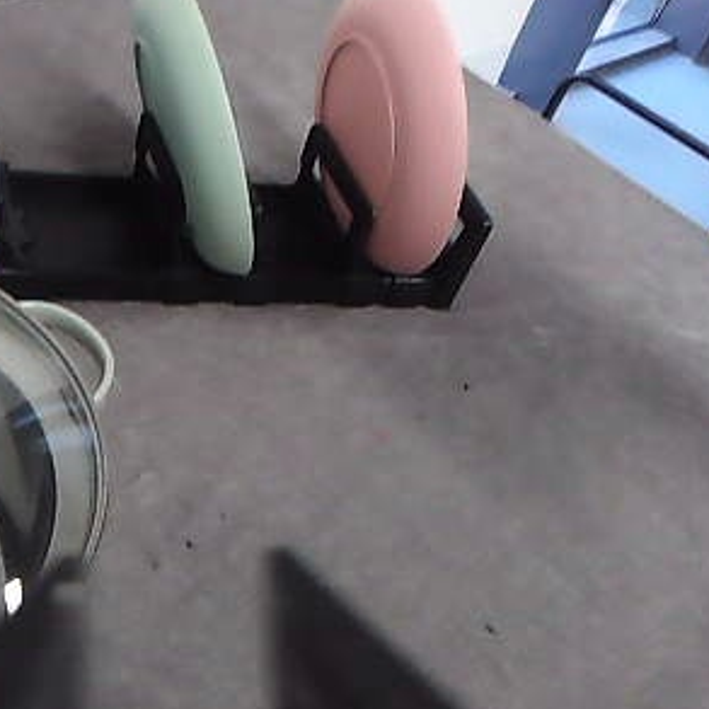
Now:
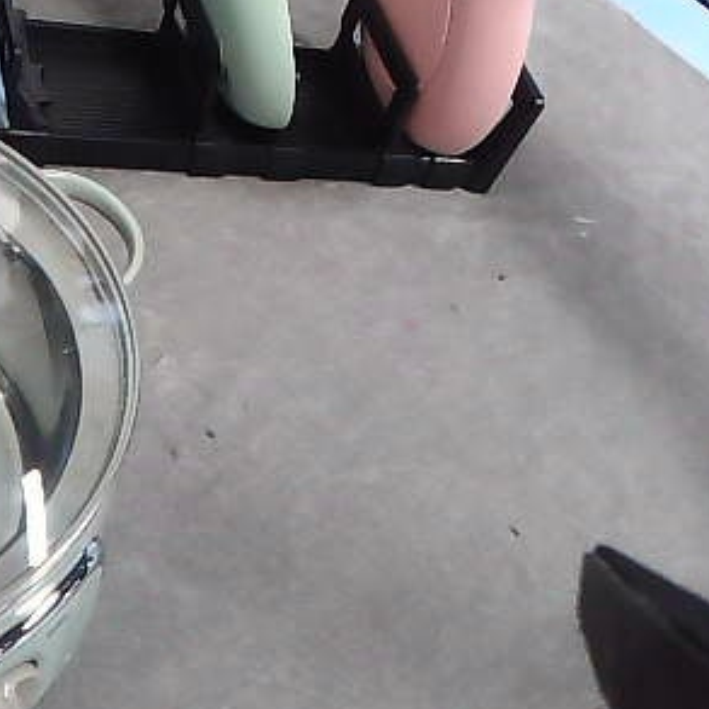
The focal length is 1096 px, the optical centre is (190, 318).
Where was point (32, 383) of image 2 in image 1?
[10, 494]
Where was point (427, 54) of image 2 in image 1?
[378, 184]
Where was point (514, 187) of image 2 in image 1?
[474, 303]
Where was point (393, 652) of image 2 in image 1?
out of view
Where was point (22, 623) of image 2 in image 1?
out of view
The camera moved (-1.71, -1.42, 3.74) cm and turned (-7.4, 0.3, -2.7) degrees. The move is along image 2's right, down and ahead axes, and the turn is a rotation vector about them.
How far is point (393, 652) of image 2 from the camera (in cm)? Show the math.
Match in image 1: out of view, so can't triangulate
Depth by eye ≈ 50.7 cm
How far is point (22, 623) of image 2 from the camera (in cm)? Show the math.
Match in image 1: out of view, so can't triangulate
Depth by eye ≈ 34.2 cm
